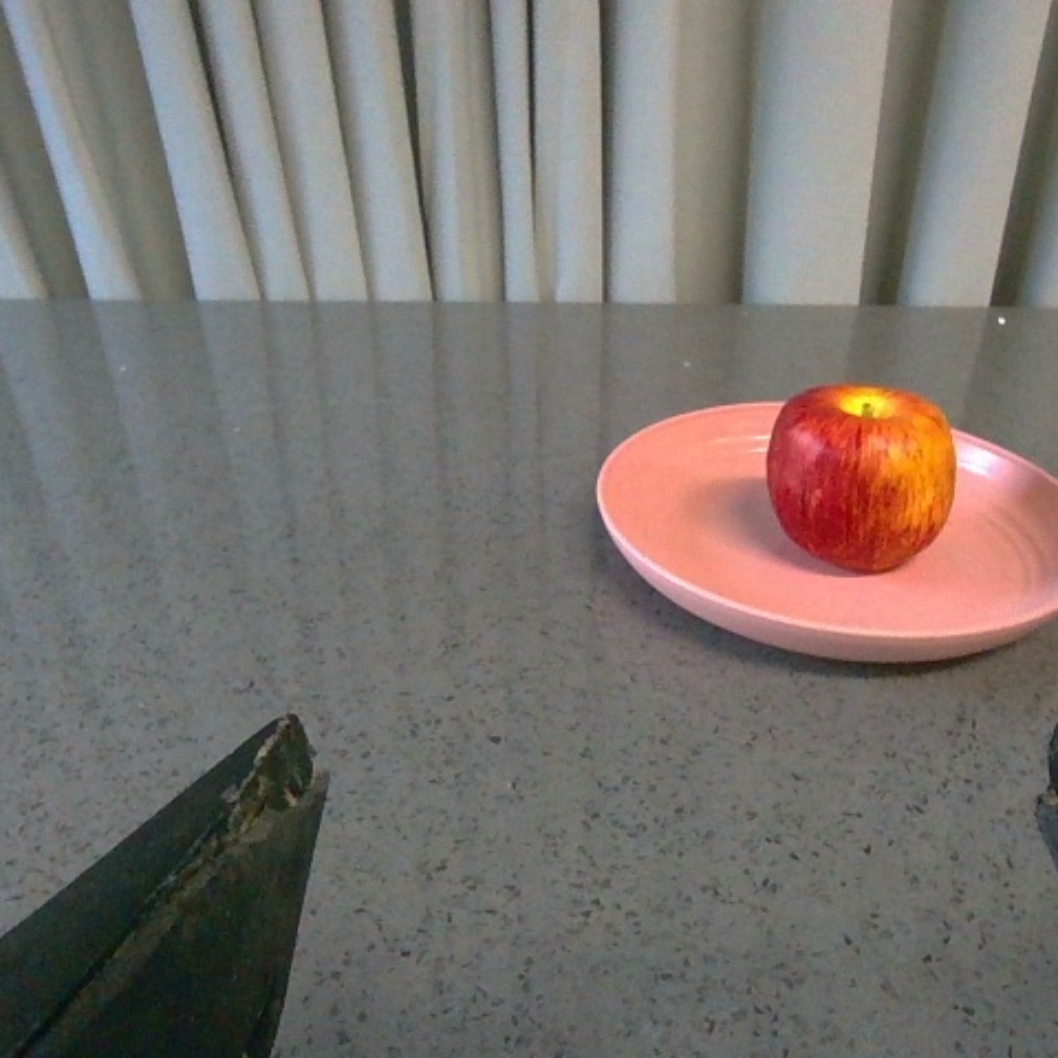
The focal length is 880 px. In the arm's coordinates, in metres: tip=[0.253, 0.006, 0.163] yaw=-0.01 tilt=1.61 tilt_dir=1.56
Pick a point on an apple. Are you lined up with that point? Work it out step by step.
Apple: pixel (862, 461)
Spot straight below the gripper: below the image
Offset right in the image ≈ 0.091 m
Offset up in the image ≈ 0.208 m
Image right, in the arm's axes = (cos(yaw), sin(yaw)) = (cos(-0.01), sin(-0.01)) = (1.000, -0.010)
Image up, in the arm's axes = (-sin(yaw), cos(yaw)) = (0.010, 1.000)
Move = offset right · image right + offset up · image up = 0.091 · (1.000, -0.010) + 0.208 · (0.010, 1.000) = (0.093, 0.207) m
Goal = tip + move = (0.253, 0.006) + (0.093, 0.207) = (0.346, 0.213) m
Distance to move = √(0.093² + 0.207²) = 0.227 m
Lined up (within 0.02 m)? 0.227 ≥ 0.02, so no
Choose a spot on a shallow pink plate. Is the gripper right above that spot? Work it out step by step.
Shallow pink plate: pixel (682, 490)
Spot straight below the gripper: below the image
Offset right in the image ≈ 0.037 m
Offset up in the image ≈ 0.283 m
Image right, in the arm's axes = (cos(yaw), sin(yaw)) = (cos(-0.01), sin(-0.01)) = (1.000, -0.010)
Image up, in the arm's axes = (-sin(yaw), cos(yaw)) = (0.010, 1.000)
Move = offset right · image right + offset up · image up = 0.037 · (1.000, -0.010) + 0.283 · (0.010, 1.000) = (0.040, 0.283) m
Goal = tip + move = (0.253, 0.006) + (0.040, 0.283) = (0.293, 0.289) m
Distance to move = √(0.040² + 0.283²) = 0.286 m
Lined up (within 0.02 m)? 0.286 ≥ 0.02, so no
